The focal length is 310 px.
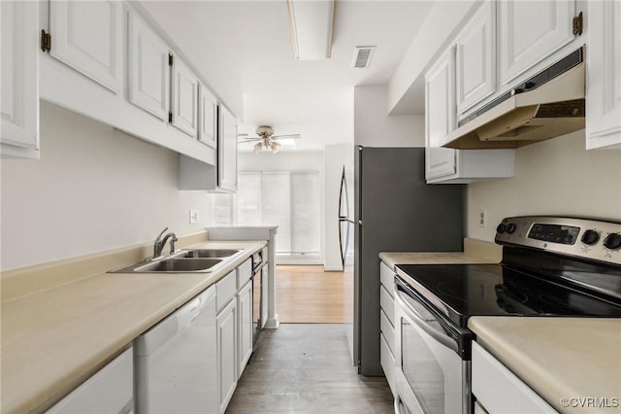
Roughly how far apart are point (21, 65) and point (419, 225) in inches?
89.5

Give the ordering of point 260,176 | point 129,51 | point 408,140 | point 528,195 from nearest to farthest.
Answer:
point 129,51, point 528,195, point 408,140, point 260,176

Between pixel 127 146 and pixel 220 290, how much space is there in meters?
1.04

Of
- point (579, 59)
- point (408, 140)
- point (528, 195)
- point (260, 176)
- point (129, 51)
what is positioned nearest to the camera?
point (579, 59)

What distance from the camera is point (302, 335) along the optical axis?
3131 millimetres

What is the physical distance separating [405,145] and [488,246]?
60.6 inches

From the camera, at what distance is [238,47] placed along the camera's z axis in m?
2.44

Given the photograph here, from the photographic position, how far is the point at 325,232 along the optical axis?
6402 mm

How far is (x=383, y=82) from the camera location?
123 inches

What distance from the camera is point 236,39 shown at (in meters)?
2.33

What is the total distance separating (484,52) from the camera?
1427 mm

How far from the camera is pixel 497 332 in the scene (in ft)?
2.70

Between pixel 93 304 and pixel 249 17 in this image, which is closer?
pixel 93 304

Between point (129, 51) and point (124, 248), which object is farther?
point (124, 248)

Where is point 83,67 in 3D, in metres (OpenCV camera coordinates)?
(-0.78, -0.48, 1.07)

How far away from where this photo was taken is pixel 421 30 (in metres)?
2.20

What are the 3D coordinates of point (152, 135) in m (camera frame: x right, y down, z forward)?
(-0.79, -0.36, 1.55)

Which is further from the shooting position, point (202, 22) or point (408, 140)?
point (408, 140)

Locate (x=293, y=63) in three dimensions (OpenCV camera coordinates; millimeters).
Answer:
(-147, -1243, 2701)

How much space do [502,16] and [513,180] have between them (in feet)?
2.84

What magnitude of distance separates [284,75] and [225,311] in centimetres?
219

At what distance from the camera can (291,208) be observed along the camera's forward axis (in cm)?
683

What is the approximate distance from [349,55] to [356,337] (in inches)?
89.4
